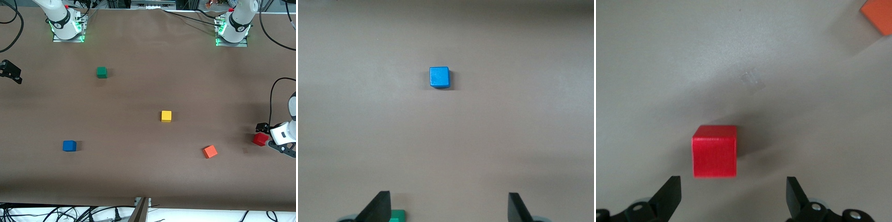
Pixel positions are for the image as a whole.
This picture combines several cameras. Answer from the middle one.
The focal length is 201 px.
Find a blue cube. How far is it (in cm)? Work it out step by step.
Position in the image: (438, 77)
Opposite edges: (440, 66), (440, 88)
Apparent size = 88 − 66 = 22 px
Physical size ≈ 5.6 cm
Distance from the camera = focal length × physical size ÷ apparent size = 201 × 5.6 ÷ 22 = 51.2 cm
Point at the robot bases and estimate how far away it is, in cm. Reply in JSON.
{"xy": [367, 219], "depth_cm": 11.4}
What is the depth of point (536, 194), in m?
0.592
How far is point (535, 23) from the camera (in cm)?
55.0
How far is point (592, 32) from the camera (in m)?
0.549
